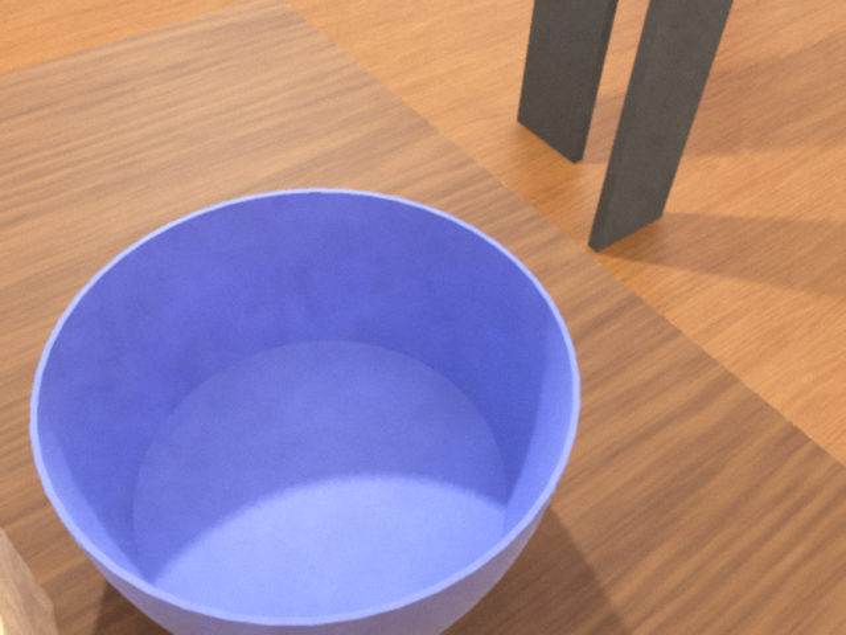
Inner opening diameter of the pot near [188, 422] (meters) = 0.252
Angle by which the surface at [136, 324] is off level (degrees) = 82
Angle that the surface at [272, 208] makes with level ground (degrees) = 88
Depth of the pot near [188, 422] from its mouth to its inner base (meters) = 0.111
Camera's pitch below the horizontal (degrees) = 48
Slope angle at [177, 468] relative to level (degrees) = 0
